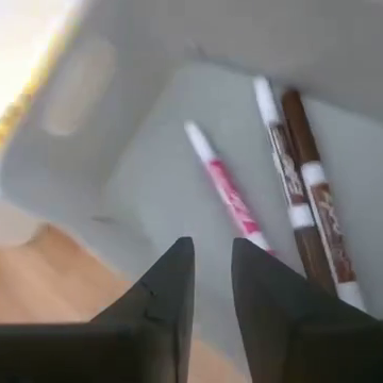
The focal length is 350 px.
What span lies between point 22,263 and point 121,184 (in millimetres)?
100

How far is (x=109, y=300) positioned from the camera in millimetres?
219

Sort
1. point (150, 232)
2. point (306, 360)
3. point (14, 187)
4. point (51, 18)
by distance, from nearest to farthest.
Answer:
point (306, 360) → point (14, 187) → point (150, 232) → point (51, 18)

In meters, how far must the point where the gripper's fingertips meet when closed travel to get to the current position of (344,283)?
0.091

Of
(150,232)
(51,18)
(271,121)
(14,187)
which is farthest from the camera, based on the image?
(51,18)

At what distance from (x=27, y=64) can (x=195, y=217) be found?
219 millimetres

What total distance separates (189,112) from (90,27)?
0.252 ft

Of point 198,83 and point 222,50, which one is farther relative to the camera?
point 198,83

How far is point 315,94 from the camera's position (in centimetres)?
19.0

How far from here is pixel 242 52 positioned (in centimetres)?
19.5

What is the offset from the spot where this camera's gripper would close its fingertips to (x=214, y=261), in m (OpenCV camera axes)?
(0.006, 0.021, 0.087)

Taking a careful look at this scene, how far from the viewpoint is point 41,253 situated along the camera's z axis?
0.818 ft

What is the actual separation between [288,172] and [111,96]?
0.114 metres

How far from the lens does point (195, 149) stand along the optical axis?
21.7 centimetres

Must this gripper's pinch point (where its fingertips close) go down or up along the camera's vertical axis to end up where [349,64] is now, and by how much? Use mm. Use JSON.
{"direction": "up", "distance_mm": 76}

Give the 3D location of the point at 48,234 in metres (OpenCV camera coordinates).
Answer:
(-0.106, 0.032, 0.251)

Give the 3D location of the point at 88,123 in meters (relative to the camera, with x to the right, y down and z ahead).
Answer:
(-0.062, -0.041, 0.206)

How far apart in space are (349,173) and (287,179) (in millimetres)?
31

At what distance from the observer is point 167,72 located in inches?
9.06

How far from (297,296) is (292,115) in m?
0.143

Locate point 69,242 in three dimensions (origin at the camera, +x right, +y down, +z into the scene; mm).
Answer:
(-87, 36, 242)

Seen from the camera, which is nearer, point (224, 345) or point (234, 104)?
point (224, 345)

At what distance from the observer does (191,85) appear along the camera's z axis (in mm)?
228

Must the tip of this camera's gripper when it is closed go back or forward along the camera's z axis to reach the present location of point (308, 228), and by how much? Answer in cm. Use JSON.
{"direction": "forward", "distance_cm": 6.8}

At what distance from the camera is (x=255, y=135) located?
204mm

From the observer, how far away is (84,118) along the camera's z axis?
7.95 inches
